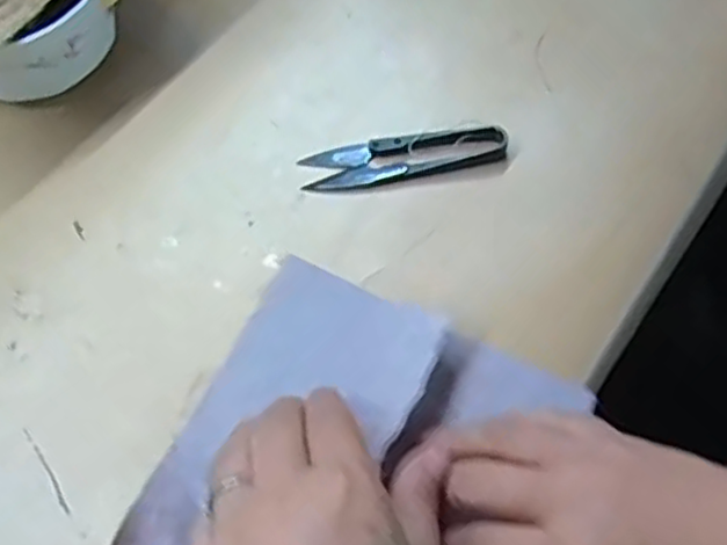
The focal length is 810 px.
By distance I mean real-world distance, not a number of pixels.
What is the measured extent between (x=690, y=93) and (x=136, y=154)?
0.28 metres

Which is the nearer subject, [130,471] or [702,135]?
[130,471]

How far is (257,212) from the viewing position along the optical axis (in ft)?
1.26

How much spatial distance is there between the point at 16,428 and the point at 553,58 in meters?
0.31

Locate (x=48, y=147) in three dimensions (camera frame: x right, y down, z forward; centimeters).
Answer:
(-15.4, -6.1, 39.6)

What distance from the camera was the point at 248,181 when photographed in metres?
0.39

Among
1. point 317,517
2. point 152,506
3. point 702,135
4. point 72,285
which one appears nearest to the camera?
point 317,517

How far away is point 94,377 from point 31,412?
2.9 centimetres

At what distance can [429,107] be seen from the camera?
1.332 feet

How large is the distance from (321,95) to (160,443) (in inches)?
7.46

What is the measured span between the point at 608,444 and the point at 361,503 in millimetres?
105

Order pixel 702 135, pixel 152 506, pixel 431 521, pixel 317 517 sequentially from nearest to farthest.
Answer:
pixel 317 517 → pixel 431 521 → pixel 152 506 → pixel 702 135

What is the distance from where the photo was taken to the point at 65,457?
0.33 metres

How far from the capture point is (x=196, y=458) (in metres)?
0.33

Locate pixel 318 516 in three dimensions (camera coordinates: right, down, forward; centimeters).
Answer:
(-1.4, 7.3, 24.4)

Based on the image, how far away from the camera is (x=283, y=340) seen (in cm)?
35.8

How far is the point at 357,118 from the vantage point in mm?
407

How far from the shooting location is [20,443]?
33.5cm

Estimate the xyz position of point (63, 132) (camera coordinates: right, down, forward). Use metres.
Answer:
(-0.148, -0.069, 0.399)

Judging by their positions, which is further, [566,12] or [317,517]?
[566,12]

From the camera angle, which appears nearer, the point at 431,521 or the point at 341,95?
the point at 431,521

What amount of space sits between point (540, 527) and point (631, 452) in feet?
0.15

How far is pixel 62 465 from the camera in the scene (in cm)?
33.1
